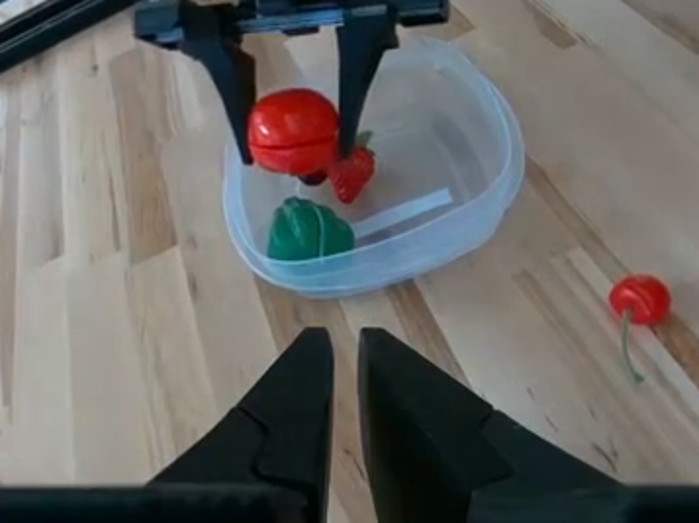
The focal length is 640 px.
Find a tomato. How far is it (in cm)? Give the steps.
Pixel: (292, 124)
Endpoints: (249, 133), (337, 133)
Size in the image = 337 - 249 = 88 px
Physical size: about 4.7 cm
Distance from the camera = focal length * physical size / size in the image = 640 * 4.7 / 88 = 34.2 cm
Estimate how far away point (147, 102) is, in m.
0.562
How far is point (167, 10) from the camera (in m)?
0.339
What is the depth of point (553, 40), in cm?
43.4
